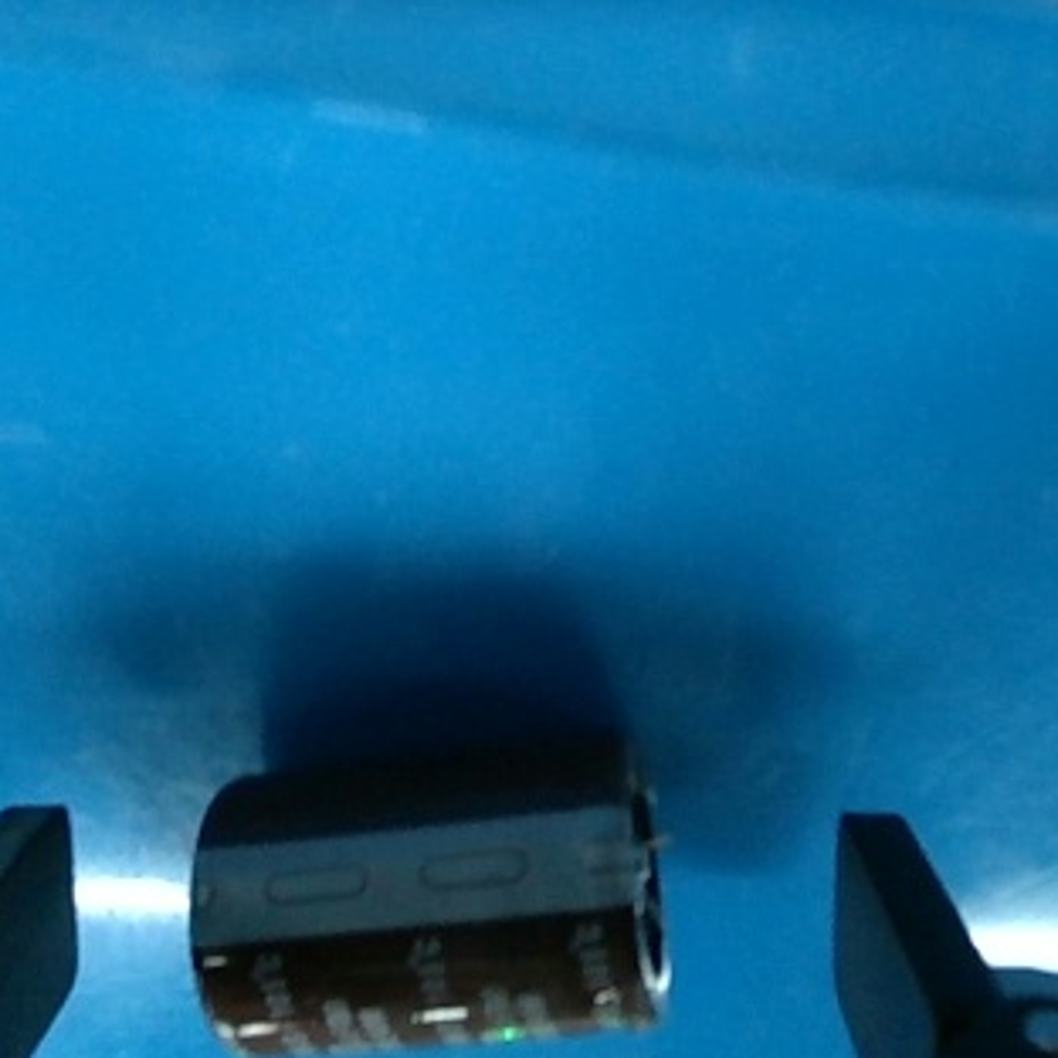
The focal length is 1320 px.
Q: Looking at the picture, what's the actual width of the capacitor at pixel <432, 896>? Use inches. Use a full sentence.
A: Side to side, the width of the capacitor at pixel <432, 896> is about 1.2 in.
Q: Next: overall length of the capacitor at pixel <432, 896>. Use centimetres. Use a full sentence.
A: Tip to tip, the capacitor at pixel <432, 896> measures about 4.9 cm.
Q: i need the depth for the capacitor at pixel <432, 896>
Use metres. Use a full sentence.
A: From the lens, the capacitor at pixel <432, 896> is about 0.134 m away.
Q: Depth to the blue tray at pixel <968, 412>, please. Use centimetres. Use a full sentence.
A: The distance from the camera to the blue tray at pixel <968, 412> is 13.0 cm.
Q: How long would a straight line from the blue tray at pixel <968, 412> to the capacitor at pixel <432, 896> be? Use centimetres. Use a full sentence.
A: A straight line from the blue tray at pixel <968, 412> to the capacitor at pixel <432, 896> would be 7.3 cm long.
